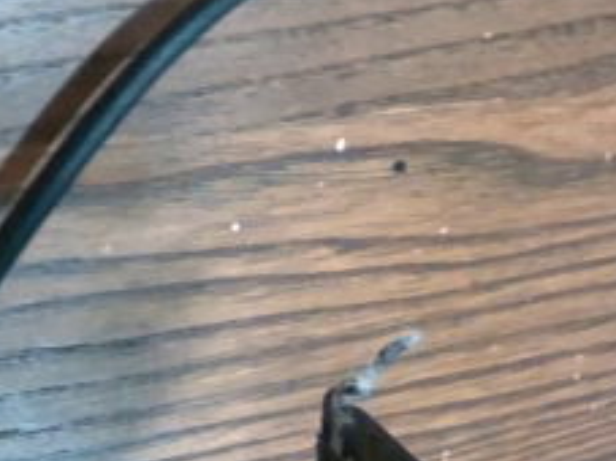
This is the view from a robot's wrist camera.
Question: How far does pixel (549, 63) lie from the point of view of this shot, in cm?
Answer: 14.5 cm

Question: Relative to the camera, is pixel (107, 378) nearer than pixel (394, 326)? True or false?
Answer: True

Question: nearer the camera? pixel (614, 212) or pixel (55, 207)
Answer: Pixel (55, 207)

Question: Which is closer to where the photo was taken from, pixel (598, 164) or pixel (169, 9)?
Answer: Pixel (169, 9)

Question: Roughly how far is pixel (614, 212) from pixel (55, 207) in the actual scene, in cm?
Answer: 10.1 cm

